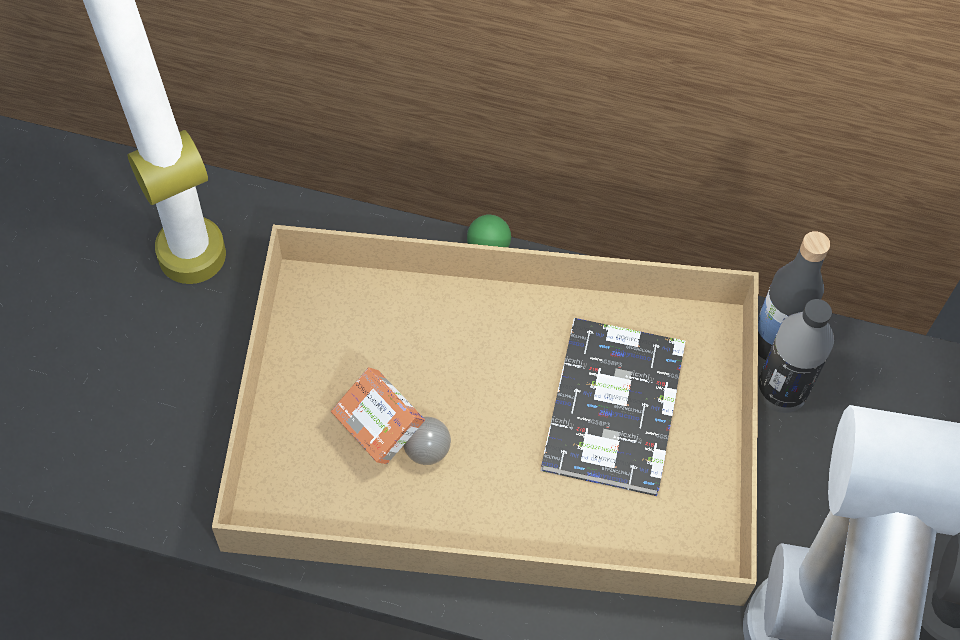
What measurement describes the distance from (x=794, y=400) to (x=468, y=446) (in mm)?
395

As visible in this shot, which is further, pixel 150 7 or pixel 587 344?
pixel 150 7

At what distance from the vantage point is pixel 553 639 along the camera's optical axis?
162.8 centimetres

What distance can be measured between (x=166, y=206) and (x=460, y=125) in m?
0.714

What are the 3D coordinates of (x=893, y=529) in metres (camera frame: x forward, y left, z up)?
(1.263, -0.359, -0.182)

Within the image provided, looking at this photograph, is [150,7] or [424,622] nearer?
[424,622]

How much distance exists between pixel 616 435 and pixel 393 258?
36.0cm

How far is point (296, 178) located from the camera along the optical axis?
2581 mm

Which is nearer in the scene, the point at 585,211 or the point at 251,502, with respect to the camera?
the point at 251,502

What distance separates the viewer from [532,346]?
1806 mm

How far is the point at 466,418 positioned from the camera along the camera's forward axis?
1756 mm

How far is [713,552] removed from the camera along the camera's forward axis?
5.514ft

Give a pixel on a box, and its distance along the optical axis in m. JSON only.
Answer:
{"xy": [377, 415], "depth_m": 1.681}

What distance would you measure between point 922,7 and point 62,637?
169.3 cm

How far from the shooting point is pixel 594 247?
2521 mm

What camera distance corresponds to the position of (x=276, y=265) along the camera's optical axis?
182.1 centimetres

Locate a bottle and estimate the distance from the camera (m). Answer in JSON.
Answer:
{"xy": [792, 289], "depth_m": 1.675}

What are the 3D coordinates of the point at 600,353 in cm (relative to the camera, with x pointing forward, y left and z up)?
(178.5, -14.8, -4.1)

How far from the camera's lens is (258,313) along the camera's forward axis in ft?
5.698
